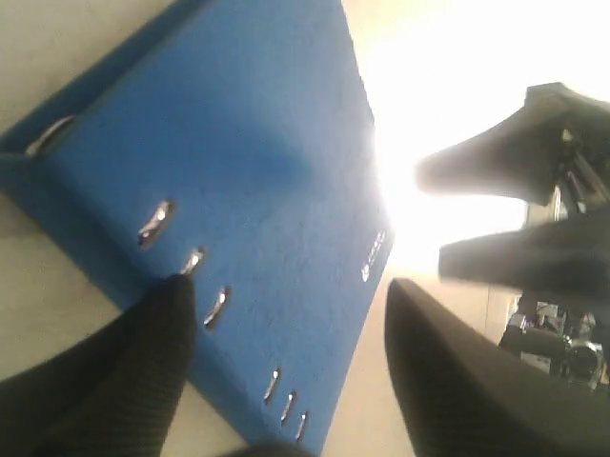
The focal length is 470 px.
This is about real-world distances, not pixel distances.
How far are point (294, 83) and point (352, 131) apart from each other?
0.059 metres

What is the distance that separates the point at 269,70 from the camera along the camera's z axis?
164mm

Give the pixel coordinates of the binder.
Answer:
[249,143]

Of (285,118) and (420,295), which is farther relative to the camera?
(285,118)

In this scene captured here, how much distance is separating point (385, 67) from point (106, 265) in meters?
0.232

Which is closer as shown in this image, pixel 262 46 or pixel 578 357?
pixel 262 46

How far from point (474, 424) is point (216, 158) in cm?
9.5

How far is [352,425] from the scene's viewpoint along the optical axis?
0.987ft

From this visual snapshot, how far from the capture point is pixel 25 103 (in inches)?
4.17

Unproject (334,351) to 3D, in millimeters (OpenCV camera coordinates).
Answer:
(13, 63, 206)

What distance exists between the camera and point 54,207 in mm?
103

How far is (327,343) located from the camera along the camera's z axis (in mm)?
200

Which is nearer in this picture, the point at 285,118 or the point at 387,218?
the point at 285,118

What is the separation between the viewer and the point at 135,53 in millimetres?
118

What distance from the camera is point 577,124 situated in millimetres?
229

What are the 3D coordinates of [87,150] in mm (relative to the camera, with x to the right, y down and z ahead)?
(-45, -12, 99)

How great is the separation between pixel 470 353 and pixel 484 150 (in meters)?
0.181

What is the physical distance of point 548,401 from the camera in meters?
0.067
